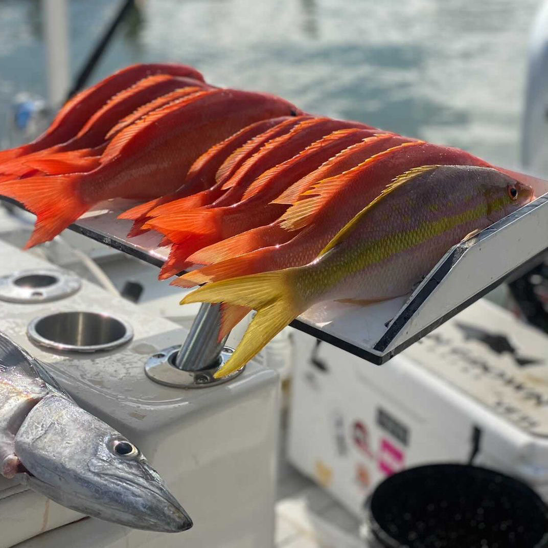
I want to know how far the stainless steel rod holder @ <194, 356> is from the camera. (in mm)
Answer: About 1112 mm.
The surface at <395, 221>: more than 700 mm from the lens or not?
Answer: Yes.
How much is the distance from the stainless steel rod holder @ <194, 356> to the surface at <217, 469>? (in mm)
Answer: About 111 mm.
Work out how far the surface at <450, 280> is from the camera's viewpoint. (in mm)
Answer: About 881 mm.
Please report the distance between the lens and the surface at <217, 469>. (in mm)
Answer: About 1094 mm.
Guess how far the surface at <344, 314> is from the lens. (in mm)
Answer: About 899 mm.
